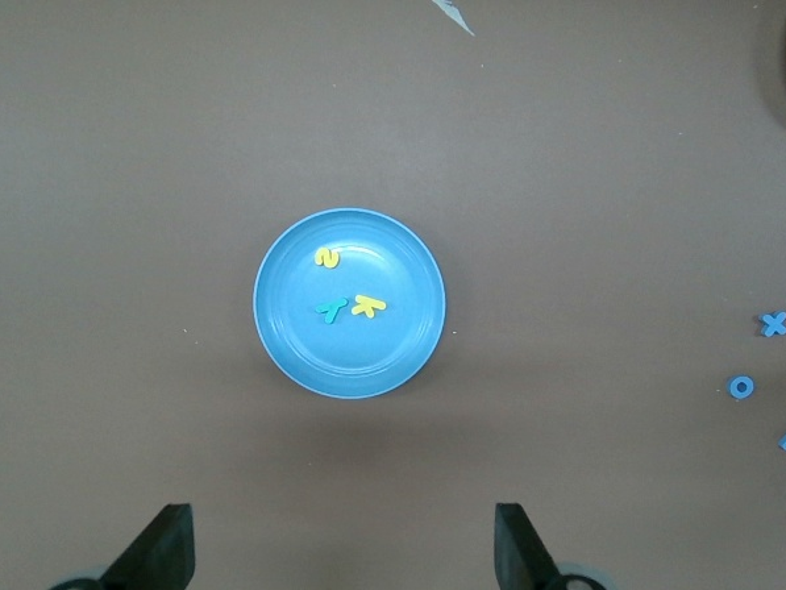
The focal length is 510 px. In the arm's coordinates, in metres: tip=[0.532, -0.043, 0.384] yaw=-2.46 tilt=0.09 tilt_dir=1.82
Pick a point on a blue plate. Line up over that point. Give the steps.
Blue plate: at (349, 289)
Spot straight below the gripper: (382, 317)
Gap right in the picture ≈ -0.034 m
Gap up in the picture ≈ 0.031 m
Picture right, in the arm's axes = (cos(yaw), sin(yaw)) = (cos(-2.46), sin(-2.46)) = (-0.777, -0.630)
Picture up, in the arm's axes = (-sin(yaw), cos(yaw)) = (0.630, -0.777)
Move = gap right × picture right + gap up × picture up = -0.034 × (-0.777, -0.630) + 0.031 × (0.630, -0.777) = (0.046, -0.003) m
Target = tip + move = (0.532, -0.043) + (0.046, -0.003) = (0.578, -0.046) m
Length of the move = √(0.046² + (-0.003)²) = 0.046 m
Lined up before moving (within 0.02 m)? 0.046 ≥ 0.02, so no
